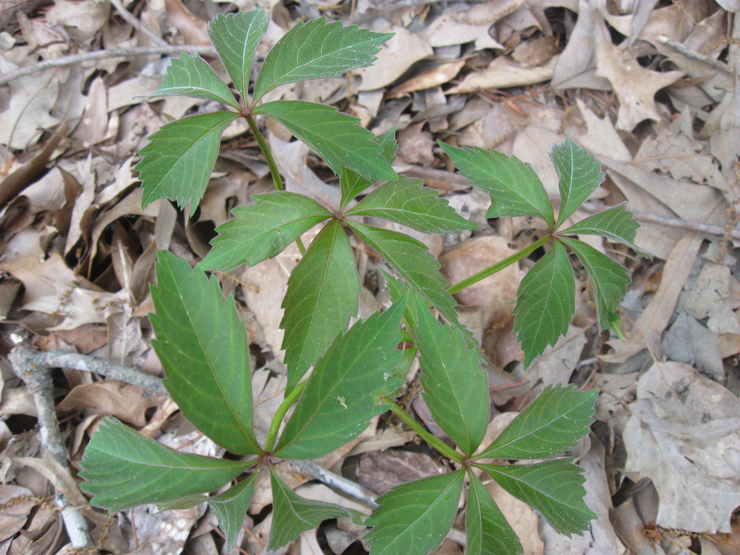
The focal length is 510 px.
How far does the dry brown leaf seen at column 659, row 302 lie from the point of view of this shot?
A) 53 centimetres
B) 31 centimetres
B)

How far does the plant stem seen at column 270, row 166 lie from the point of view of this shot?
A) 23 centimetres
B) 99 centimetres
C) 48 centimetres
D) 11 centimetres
A)

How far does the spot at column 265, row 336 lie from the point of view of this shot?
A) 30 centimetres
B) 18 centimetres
A)

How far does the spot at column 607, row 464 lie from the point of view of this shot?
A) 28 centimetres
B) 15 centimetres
A)

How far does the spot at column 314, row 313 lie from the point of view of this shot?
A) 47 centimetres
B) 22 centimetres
B)

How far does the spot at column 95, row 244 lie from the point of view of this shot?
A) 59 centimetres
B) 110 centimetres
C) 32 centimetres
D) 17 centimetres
C)

